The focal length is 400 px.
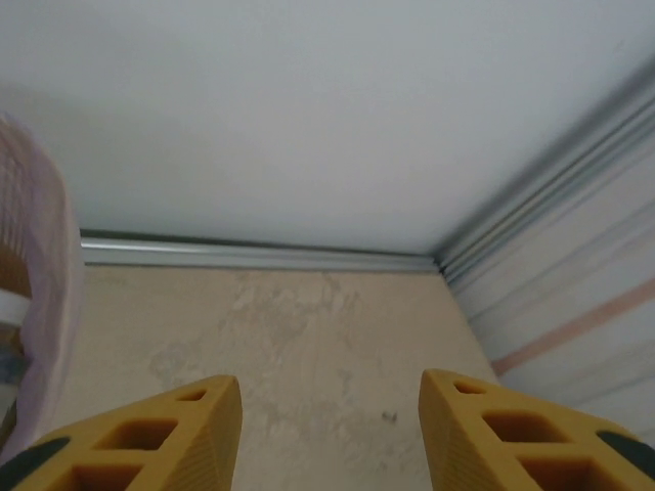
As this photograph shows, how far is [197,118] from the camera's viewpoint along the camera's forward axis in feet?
1.666

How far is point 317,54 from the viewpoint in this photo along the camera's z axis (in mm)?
488

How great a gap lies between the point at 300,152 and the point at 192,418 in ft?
1.861

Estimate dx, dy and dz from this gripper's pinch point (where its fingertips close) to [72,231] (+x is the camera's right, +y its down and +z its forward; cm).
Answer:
(-13.5, -4.0, 11.7)

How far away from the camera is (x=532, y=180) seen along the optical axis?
2.755ft

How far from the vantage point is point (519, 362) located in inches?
33.22

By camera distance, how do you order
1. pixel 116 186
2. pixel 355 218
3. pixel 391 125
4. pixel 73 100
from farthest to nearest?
pixel 355 218 → pixel 391 125 → pixel 116 186 → pixel 73 100

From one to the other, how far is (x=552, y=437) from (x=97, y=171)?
1.917 feet

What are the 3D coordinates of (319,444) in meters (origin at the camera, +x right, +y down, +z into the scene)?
(-0.005, 0.270, 0.531)

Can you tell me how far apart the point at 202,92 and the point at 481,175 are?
1.930 ft

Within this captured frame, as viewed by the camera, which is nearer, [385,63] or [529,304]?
[385,63]

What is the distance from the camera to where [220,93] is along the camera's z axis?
0.489 m

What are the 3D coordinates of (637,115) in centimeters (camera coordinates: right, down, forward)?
(56.1, -22.8, 70.5)

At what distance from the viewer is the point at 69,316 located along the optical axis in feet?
0.626

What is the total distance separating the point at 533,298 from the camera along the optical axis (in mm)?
831

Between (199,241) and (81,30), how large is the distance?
380 millimetres

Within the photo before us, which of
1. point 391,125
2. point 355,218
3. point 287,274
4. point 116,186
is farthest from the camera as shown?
point 355,218

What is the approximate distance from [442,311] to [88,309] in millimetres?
660

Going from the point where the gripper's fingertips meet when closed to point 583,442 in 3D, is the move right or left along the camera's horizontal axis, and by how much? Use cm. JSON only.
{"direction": "right", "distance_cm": 3.8}

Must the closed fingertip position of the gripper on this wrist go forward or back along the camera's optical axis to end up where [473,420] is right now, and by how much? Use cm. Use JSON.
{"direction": "back", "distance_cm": 2.7}

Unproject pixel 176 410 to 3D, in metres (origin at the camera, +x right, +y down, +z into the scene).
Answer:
(-0.027, 0.031, 0.072)

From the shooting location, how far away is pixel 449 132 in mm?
682

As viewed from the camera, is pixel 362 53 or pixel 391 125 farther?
pixel 391 125

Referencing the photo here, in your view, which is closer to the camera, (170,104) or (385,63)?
(170,104)

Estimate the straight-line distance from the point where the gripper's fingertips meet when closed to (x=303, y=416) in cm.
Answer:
49.5

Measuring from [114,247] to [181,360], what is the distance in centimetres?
19.2

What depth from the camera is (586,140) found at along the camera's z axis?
760 millimetres
